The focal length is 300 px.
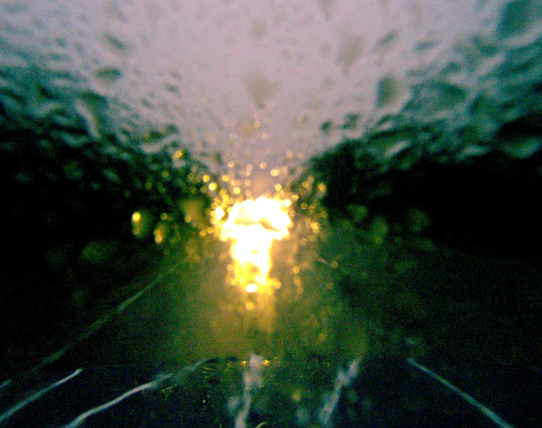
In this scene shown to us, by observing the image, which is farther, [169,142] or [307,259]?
[169,142]

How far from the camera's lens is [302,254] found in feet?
33.5

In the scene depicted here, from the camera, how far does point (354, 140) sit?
41968mm

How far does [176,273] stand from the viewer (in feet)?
25.1

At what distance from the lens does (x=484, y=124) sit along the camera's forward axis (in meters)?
16.4

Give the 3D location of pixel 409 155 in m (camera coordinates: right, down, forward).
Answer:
(13.38, -5.69, 29.64)

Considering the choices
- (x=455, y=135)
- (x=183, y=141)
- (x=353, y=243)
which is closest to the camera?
(x=353, y=243)

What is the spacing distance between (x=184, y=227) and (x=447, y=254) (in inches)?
865

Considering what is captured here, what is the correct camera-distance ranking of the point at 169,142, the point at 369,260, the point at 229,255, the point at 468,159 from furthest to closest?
the point at 169,142 > the point at 468,159 > the point at 229,255 > the point at 369,260

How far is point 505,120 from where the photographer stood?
1705 centimetres

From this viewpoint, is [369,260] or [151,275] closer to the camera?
[151,275]

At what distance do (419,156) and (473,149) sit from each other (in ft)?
40.6

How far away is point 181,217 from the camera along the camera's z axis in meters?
28.3

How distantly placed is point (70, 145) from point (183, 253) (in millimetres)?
6798

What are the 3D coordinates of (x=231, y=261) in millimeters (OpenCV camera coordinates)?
(-1190, 1414, 8843)

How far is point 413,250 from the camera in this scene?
10.6m

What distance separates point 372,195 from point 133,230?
860 inches

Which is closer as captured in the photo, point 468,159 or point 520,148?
point 520,148

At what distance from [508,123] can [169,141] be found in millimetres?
50248

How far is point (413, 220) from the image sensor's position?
18.4m

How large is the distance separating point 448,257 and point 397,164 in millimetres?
23992

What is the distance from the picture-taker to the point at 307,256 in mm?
9878

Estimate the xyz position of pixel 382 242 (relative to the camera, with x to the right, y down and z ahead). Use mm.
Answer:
(4508, 1178, 12450)
